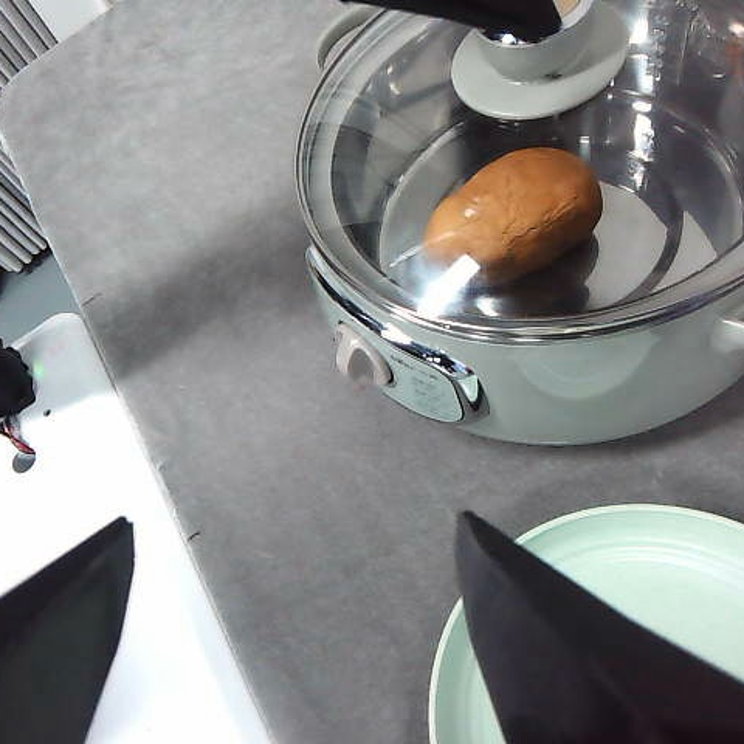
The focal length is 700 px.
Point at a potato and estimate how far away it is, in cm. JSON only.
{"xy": [529, 208], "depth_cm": 34.4}
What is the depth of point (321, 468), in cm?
42.8
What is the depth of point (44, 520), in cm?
47.6
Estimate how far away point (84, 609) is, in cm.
9.9
